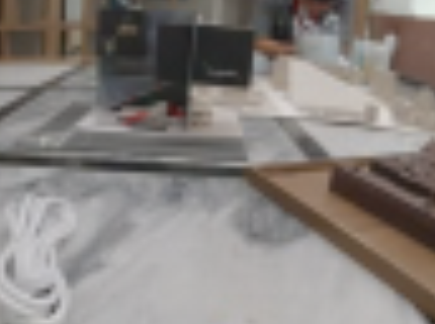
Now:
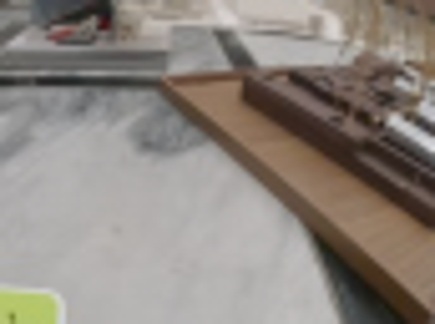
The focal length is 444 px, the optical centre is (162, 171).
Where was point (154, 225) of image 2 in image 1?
[285, 316]
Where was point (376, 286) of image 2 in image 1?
out of view
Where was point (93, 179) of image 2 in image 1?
[211, 269]
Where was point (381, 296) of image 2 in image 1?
out of view
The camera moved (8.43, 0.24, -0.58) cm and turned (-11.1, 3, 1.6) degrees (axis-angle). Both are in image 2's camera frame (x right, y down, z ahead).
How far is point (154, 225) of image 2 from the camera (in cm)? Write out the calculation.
Same point in image 1: (285, 316)
Lens distortion: too large to triangulate
Depth by eye ≈ 33.8 cm
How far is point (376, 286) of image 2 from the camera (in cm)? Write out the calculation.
Same point in image 1: out of view, so can't triangulate
Depth by eye ≈ 27.6 cm
